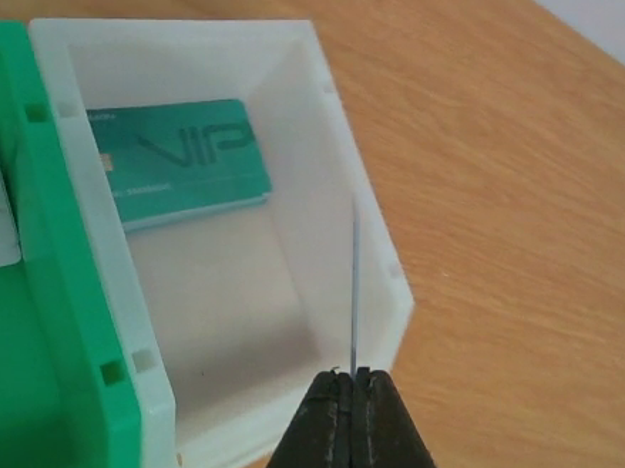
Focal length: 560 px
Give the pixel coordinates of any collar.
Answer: not in frame
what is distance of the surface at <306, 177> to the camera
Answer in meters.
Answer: 0.276 meters
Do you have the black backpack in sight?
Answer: no
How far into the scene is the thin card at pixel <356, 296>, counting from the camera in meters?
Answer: 0.267 meters
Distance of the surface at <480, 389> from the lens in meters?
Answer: 0.352 meters
